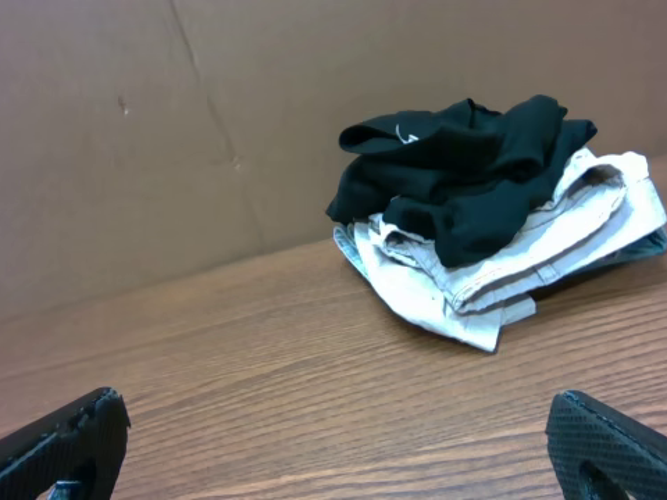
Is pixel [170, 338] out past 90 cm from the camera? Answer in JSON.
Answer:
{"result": false}
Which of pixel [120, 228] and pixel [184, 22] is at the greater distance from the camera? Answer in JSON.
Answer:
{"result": "pixel [120, 228]"}
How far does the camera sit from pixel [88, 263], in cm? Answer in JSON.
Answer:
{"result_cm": 64.4}
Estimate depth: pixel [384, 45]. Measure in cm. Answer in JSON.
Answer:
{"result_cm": 53.7}
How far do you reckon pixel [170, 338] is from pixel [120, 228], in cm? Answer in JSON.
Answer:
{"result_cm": 20.2}
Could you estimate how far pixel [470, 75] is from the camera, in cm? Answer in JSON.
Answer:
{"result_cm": 56.0}
